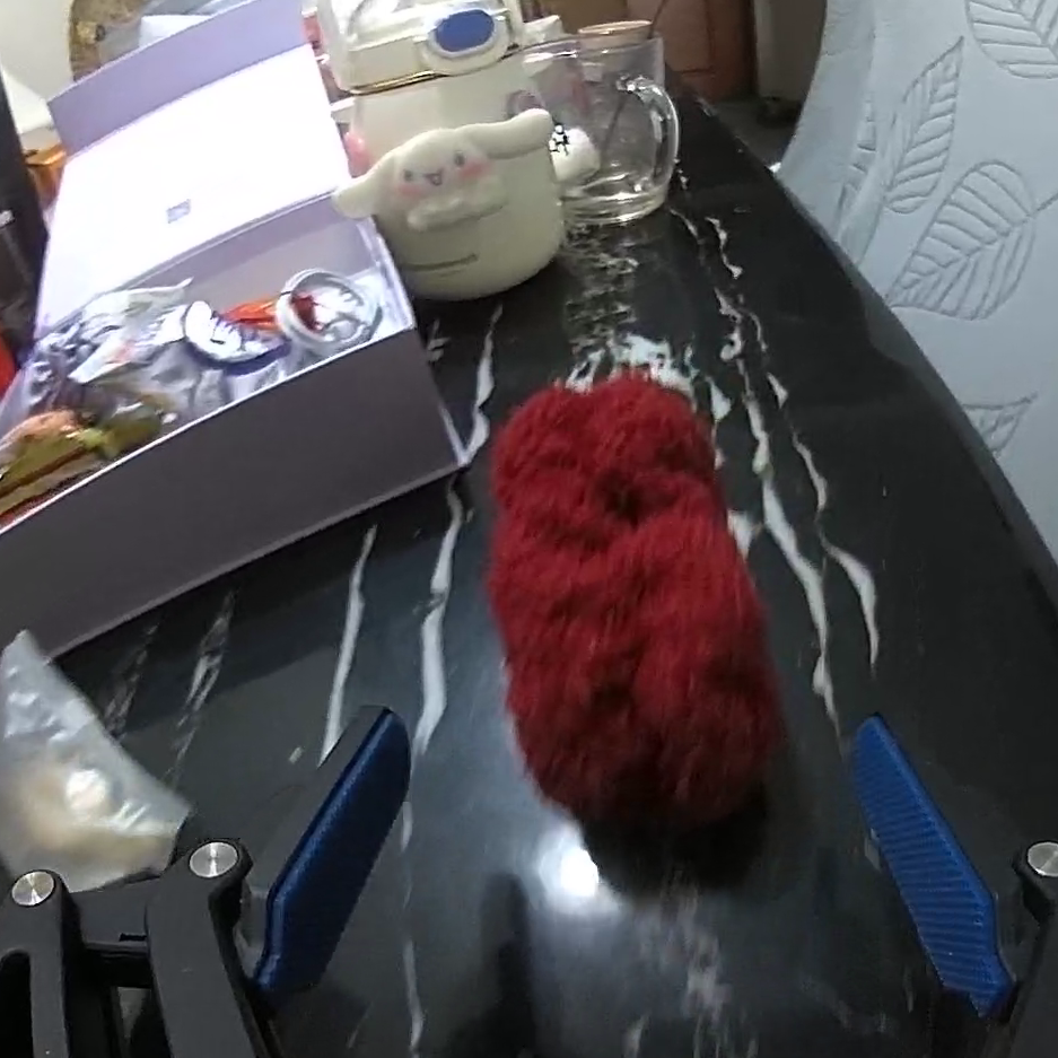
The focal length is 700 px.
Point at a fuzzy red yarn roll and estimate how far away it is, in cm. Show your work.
Location: (637, 613)
Opposite edges: (499, 630), (752, 582)
Apparent span = sqrt((752 - 499)^2 + (630 - 582)^2) = 258 px
Physical span ≈ 4.5 cm
Depth = focal length * physical span / apparent span = 700 * 4.5 / 258 = 12.2 cm
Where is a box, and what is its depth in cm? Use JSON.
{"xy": [219, 500], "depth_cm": 20.2}
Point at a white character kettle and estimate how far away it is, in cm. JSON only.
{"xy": [456, 173], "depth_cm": 25.8}
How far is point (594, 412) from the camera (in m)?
0.150
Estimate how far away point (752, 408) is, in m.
0.247
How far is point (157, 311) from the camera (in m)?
0.260
